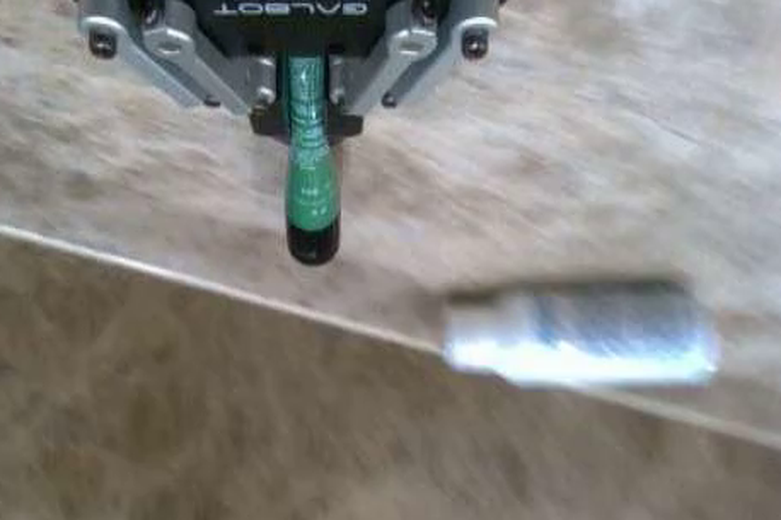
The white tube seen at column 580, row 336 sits 0.292 m from the camera.
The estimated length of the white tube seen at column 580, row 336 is 0.145 m.
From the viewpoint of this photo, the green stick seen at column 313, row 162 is 0.208 m away.
